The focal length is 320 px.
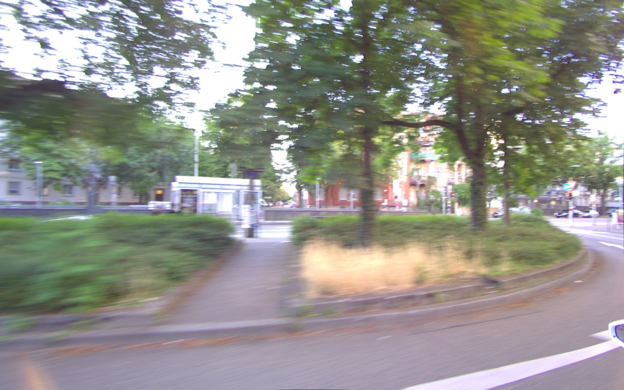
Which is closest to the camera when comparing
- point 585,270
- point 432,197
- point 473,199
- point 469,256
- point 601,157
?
point 469,256

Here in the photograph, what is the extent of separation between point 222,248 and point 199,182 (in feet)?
43.6

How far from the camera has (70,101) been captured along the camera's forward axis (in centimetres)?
714

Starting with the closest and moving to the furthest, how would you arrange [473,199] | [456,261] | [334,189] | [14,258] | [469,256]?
[14,258]
[456,261]
[469,256]
[473,199]
[334,189]

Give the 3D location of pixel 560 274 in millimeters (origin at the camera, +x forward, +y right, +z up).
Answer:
(6962, 5351, -1609)

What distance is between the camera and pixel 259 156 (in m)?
5.27

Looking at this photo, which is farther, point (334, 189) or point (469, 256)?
point (334, 189)

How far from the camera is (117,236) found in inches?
249

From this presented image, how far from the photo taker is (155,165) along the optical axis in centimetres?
3906

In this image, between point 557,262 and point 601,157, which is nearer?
point 557,262

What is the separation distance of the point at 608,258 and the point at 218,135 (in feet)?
39.6

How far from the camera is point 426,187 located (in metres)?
55.3

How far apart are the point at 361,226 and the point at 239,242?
429 cm

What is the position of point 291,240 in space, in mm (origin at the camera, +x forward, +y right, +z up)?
(9720, -708, -1257)

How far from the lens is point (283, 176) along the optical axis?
141 feet

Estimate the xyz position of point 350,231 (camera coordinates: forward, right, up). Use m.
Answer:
(9.49, 1.07, -0.99)

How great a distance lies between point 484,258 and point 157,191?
58237 mm

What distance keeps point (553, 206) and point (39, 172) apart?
83296 mm

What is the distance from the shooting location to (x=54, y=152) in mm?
33365

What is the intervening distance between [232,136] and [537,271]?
256 inches

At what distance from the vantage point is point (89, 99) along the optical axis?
7.61m

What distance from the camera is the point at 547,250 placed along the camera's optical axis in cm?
853

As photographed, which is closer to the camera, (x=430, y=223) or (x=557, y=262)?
(x=557, y=262)
